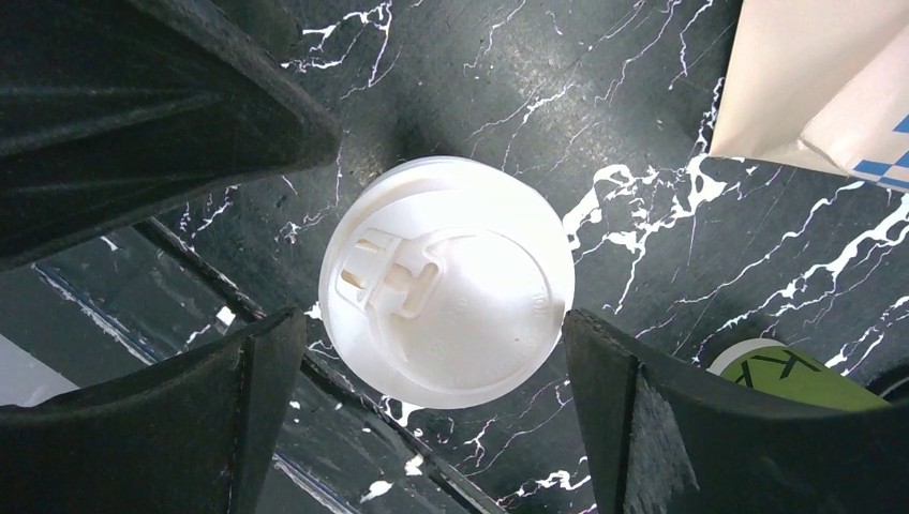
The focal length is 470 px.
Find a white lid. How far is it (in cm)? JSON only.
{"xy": [446, 281], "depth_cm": 15.0}
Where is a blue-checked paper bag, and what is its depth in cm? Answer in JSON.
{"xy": [816, 91], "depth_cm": 19.1}
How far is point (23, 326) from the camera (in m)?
0.29
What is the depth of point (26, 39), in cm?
6.3
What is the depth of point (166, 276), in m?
0.28
